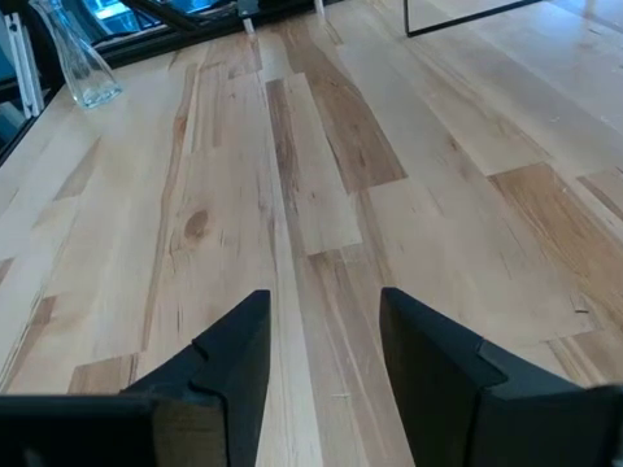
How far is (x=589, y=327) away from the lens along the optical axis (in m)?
0.193

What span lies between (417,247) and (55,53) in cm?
65.0

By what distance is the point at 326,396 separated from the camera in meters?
0.192

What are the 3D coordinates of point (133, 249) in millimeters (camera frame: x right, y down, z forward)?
(-130, 12, 300)

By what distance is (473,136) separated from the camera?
314mm

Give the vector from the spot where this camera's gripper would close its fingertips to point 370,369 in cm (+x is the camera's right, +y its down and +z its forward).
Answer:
(2.3, 4.4, 8.8)

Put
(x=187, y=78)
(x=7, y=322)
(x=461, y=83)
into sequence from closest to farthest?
(x=7, y=322), (x=461, y=83), (x=187, y=78)

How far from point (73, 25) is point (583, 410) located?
0.649m

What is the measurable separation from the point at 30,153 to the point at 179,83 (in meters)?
0.197

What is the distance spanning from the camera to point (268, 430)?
7.33 inches

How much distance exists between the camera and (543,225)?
240 millimetres

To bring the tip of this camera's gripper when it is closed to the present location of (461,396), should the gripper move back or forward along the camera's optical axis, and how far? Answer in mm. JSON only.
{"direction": "back", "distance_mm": 42}

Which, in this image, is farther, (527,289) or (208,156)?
(208,156)

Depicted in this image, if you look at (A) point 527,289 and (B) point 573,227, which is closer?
(A) point 527,289

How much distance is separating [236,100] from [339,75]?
11.2 centimetres

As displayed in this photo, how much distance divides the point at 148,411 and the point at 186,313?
22.3cm

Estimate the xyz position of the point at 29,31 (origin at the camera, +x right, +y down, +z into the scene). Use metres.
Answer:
(-0.415, -0.296, 0.591)

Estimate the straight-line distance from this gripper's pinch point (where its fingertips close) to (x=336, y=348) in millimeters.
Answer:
107

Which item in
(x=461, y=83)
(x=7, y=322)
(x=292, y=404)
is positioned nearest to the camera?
(x=292, y=404)

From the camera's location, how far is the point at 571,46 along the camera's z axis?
15.11 inches

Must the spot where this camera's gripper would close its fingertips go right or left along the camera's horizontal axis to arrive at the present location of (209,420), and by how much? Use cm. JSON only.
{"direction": "left", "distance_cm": 1.6}

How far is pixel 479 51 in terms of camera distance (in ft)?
1.359

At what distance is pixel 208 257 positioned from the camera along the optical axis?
278 millimetres

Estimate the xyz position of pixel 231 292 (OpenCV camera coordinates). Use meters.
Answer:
(-0.048, 0.035, 0.251)

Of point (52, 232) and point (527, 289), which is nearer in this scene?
point (527, 289)

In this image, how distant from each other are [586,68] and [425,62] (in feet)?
0.441

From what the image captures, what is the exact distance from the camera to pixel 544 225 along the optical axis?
0.789 ft
